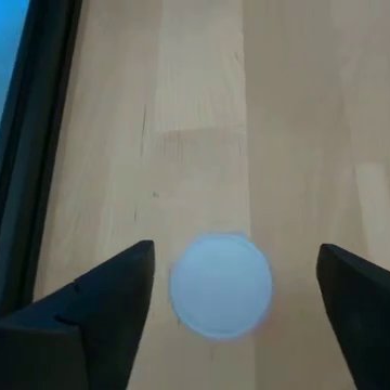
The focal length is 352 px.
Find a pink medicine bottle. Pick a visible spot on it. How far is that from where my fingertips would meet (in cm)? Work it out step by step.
Where the fingertips would meet: at (238, 259), depth ~ 11.0 cm
Pink medicine bottle: at (220, 286), depth ~ 8.4 cm
Forward = object depth - fingertip depth = 8.4 - 11.0 = -2.6 cm
Right of the fingertips ~ -0.7 cm
Down from the fingertips ~ 0.2 cm
Straight-line distance = sqrt(forward**2 + right**2 + down**2) = sqrt((-2.6)**2 + (-0.7)**2 + 0.2**2) = 2.7 cm
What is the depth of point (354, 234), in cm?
14.4
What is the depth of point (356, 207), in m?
0.148
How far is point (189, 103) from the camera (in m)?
0.179
